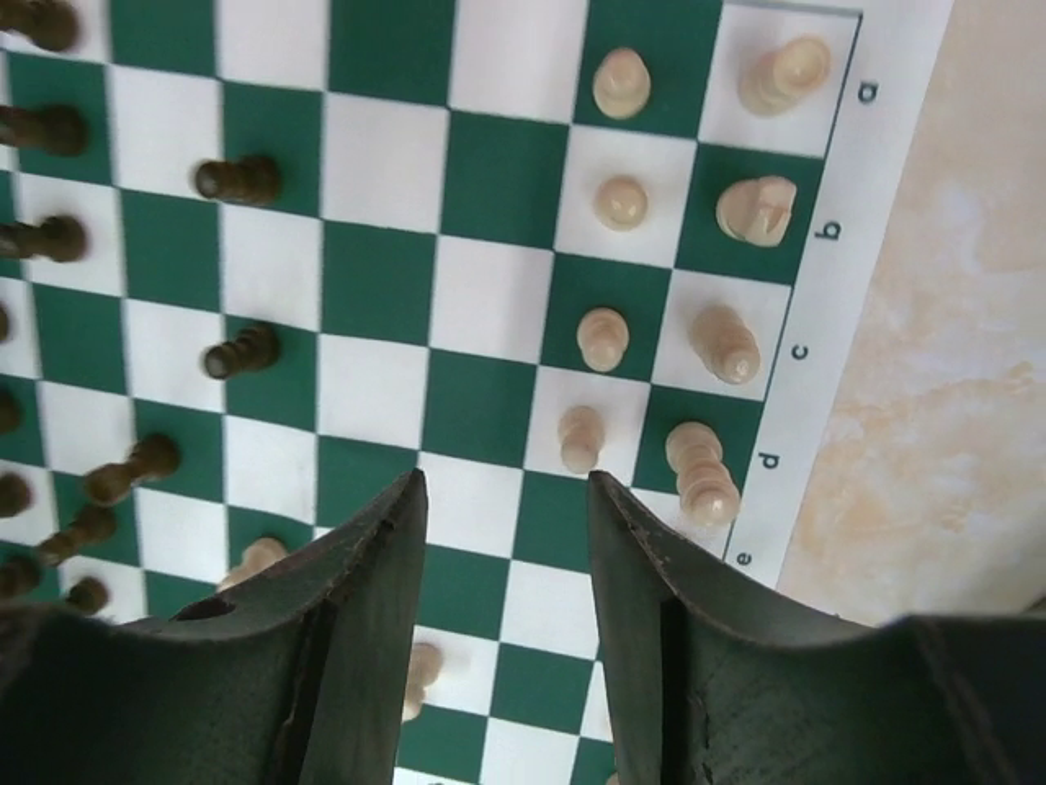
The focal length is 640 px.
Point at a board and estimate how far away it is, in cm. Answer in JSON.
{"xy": [427, 265], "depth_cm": 20.6}
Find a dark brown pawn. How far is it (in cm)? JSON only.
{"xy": [154, 458], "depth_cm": 22.9}
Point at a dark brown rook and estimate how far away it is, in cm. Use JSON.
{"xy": [59, 237], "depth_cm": 20.7}
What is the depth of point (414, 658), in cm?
24.6
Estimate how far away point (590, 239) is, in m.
0.197
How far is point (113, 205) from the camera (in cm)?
21.3
